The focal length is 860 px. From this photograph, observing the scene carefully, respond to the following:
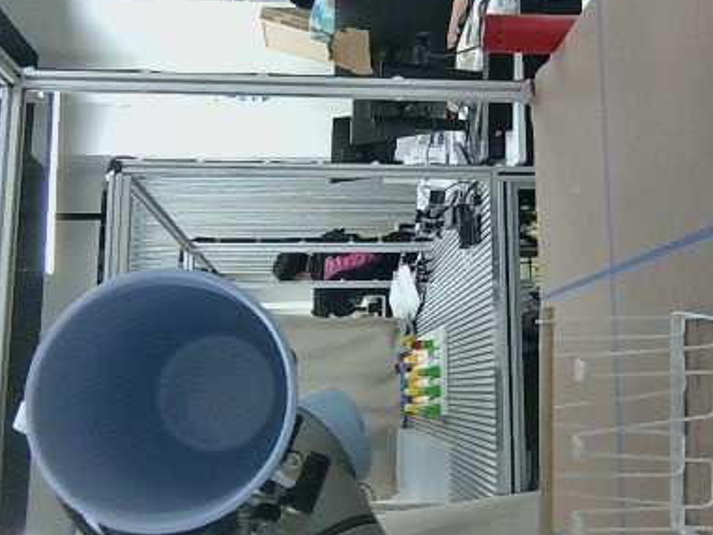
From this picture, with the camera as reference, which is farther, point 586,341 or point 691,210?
point 586,341

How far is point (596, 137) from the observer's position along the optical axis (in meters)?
1.205

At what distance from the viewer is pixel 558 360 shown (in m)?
1.423

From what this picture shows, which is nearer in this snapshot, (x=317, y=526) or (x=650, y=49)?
(x=317, y=526)

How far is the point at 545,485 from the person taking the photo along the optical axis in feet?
2.722

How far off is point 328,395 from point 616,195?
2.148 feet

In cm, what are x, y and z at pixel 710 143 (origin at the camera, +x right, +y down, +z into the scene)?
(35.6, -12.5, 83.7)

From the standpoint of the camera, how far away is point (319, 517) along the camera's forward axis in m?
0.535

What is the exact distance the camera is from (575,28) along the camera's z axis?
1.305 meters

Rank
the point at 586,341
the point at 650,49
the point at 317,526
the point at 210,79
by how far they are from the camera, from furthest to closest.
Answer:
the point at 210,79 → the point at 586,341 → the point at 650,49 → the point at 317,526

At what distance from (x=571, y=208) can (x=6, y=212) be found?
905 millimetres

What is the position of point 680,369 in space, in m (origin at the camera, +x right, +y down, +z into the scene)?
(0.349, 0.111, 0.906)

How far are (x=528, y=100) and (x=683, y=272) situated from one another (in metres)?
0.732

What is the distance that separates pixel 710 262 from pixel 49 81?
114.9cm

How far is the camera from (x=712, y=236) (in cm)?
83.6

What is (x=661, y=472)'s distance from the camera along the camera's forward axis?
970 millimetres

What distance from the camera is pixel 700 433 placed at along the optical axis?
0.866 meters

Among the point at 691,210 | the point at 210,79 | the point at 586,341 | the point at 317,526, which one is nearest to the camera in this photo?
the point at 317,526

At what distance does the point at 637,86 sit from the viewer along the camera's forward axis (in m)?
1.040

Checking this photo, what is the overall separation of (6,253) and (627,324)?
0.971 metres

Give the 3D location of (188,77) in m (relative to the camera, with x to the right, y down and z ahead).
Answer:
(-0.297, -0.338, 1.560)

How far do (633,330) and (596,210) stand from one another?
217mm
